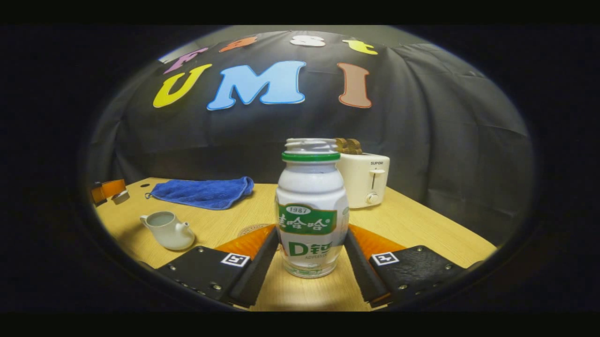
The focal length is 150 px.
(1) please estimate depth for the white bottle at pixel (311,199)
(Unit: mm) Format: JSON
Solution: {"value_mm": 99}
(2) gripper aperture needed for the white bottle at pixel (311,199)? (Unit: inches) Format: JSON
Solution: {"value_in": 2.1}
